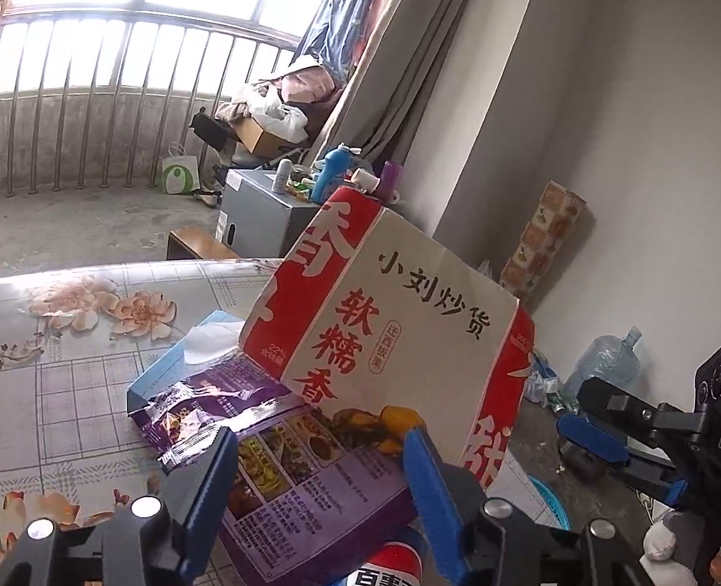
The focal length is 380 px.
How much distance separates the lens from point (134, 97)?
5.036 feet

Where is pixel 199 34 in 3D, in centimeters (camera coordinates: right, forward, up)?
(-80.0, 154.8, 146.1)

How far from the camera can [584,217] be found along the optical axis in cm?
146.7

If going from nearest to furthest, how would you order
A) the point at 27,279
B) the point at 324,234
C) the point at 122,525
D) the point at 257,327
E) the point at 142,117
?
1. the point at 122,525
2. the point at 257,327
3. the point at 324,234
4. the point at 27,279
5. the point at 142,117

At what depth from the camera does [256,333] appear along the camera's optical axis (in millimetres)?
186

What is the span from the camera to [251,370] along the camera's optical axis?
22.7 cm

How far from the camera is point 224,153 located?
155.5cm

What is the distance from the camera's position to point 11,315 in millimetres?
236

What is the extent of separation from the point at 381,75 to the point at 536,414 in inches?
54.91

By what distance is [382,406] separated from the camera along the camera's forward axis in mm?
189

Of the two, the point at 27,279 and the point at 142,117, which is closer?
the point at 27,279

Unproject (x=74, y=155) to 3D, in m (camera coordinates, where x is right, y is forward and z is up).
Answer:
(-1.481, 1.478, 0.816)

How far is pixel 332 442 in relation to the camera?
7.43 inches

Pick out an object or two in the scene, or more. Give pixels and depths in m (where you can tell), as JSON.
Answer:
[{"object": "barred window", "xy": [73, 89]}, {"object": "curtain", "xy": [414, 52], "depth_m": 1.248}]

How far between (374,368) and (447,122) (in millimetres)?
1346

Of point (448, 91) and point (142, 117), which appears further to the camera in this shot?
point (142, 117)

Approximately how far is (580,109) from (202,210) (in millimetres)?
1941

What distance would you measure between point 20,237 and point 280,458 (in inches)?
63.89
